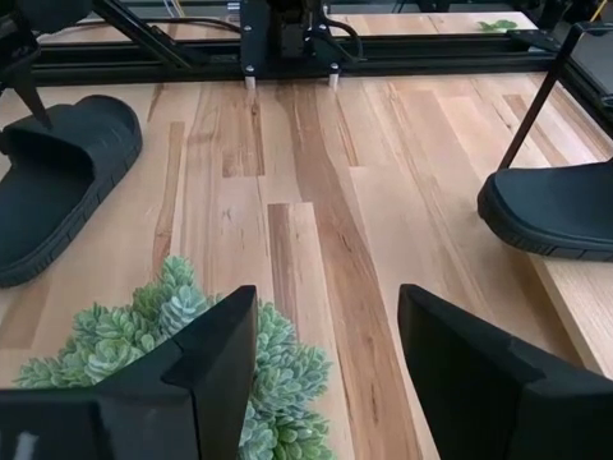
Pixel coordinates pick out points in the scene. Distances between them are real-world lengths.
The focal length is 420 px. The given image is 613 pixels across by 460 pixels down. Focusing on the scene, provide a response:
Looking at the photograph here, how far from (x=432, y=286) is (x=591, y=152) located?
0.280 meters

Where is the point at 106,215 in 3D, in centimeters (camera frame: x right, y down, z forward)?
(-18.7, -1.4, 37.9)

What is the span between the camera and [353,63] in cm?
54.2

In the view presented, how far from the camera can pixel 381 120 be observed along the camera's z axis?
495 millimetres

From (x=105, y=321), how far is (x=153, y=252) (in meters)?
0.186

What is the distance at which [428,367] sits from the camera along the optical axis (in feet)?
0.287

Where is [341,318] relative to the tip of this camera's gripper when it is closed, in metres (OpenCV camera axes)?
(0.020, 0.051, 0.217)

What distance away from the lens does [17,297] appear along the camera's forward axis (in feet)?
1.052

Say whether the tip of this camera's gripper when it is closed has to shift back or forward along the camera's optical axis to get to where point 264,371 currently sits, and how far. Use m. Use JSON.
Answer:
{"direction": "forward", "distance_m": 0.070}

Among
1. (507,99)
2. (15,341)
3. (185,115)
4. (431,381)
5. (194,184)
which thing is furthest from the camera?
(507,99)

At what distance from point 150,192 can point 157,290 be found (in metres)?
0.229

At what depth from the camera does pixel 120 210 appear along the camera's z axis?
38.5 cm

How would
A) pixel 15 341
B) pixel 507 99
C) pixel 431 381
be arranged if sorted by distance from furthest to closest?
pixel 507 99
pixel 15 341
pixel 431 381

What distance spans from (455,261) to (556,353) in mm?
102

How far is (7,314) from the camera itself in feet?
1.020

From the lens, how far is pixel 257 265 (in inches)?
13.95

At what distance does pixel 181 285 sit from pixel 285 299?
5.98 inches

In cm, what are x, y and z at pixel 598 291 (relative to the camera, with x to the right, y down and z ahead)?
(20.9, 4.4, 30.0)

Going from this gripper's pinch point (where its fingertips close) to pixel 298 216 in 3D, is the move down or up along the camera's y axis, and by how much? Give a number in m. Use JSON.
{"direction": "up", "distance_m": 0.032}

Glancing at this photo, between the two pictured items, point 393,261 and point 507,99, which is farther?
point 507,99

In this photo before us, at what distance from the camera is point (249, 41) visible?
1.777 feet

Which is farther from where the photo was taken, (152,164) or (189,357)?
(152,164)

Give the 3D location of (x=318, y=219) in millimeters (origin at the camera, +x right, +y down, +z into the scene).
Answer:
(11, -10, 391)

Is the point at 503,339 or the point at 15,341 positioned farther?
the point at 15,341

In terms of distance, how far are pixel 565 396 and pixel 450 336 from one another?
1.07 inches

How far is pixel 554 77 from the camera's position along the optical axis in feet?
0.970

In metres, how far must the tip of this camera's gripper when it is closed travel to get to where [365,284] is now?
0.244
